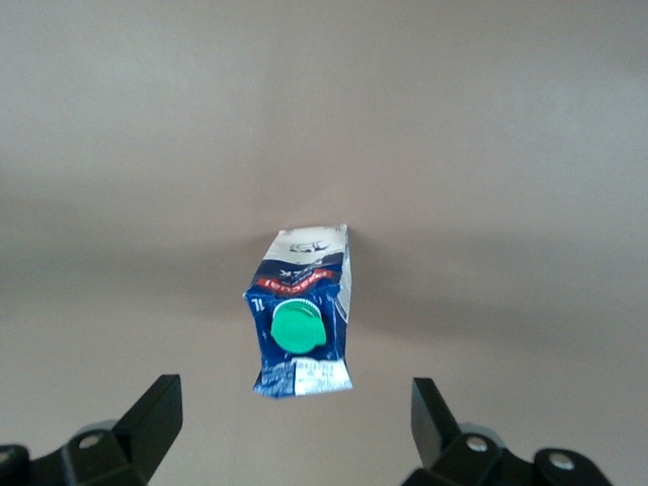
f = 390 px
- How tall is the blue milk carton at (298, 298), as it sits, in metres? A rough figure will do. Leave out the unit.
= 0.20
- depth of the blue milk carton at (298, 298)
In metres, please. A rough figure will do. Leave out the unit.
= 0.25
